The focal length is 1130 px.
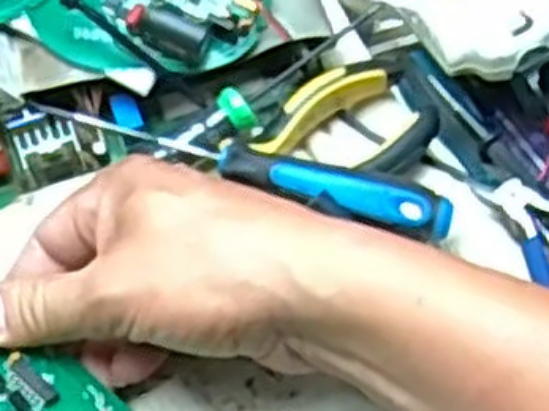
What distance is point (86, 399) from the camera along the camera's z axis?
15.60 inches

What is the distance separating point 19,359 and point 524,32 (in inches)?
9.08

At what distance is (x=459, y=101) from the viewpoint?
18.72 inches

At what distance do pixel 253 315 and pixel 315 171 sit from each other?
9.6 centimetres

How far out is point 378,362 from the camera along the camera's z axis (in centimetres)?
35.1

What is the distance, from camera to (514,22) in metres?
0.450

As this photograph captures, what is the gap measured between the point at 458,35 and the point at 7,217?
0.198 meters

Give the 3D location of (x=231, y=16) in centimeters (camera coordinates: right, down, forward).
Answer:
(-1.7, -7.7, 46.4)

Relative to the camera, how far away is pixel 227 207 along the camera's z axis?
36.9 cm

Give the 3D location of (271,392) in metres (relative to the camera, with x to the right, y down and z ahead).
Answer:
(-0.001, 0.071, 0.425)

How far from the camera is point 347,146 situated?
1.575 ft

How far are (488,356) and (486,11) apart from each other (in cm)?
18.0

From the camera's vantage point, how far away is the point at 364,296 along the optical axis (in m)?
0.345

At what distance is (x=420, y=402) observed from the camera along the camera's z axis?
348 mm

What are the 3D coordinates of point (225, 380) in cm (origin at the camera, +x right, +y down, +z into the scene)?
(-1.8, 6.6, 42.8)

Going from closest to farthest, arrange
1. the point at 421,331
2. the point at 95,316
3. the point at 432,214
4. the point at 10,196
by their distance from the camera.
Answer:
the point at 421,331 → the point at 95,316 → the point at 432,214 → the point at 10,196

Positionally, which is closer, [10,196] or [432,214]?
[432,214]

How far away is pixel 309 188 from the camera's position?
1.413ft

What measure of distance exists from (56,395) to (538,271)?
19.0 cm

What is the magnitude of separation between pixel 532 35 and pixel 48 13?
0.644 ft

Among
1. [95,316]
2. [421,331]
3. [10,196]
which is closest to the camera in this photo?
[421,331]

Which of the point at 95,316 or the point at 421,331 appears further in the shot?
the point at 95,316
